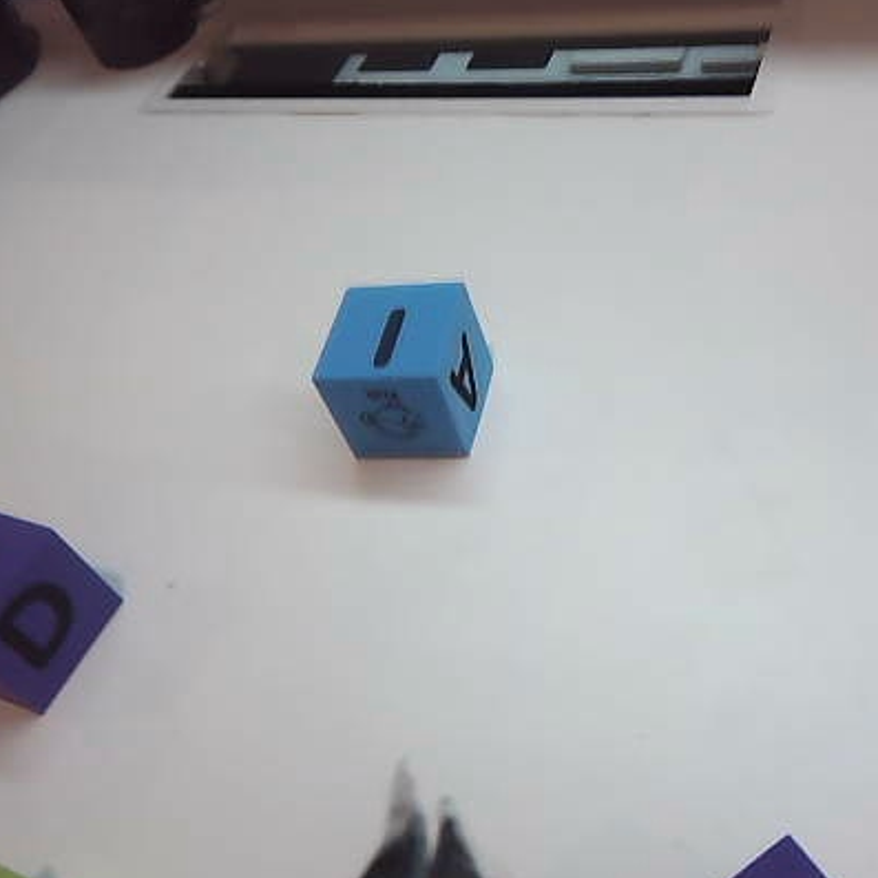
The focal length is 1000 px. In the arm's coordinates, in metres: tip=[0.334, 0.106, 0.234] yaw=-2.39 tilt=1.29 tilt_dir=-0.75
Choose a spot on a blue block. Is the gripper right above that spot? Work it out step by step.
Blue block: pixel (403, 374)
Spot straight below the gripper: below the picture
Offset right in the picture ≈ -0.074 m
Offset up in the picture ≈ 0.230 m
Picture right, in the arm's axes = (cos(yaw), sin(yaw)) = (cos(-2.39), sin(-2.39)) = (-0.731, -0.683)
Picture up, in the arm's axes = (-sin(yaw), cos(yaw)) = (0.683, -0.731)
Move = offset right × picture right + offset up × picture up = -0.074 × (-0.731, -0.683) + 0.230 × (0.683, -0.731) = (0.211, -0.118) m
Target = tip + move = (0.334, 0.106) + (0.211, -0.118) = (0.545, -0.012) m
Distance to move = √(0.211² + (-0.118)²) = 0.242 m
Lined up (within 0.02 m)? 0.242 ≥ 0.02, so no
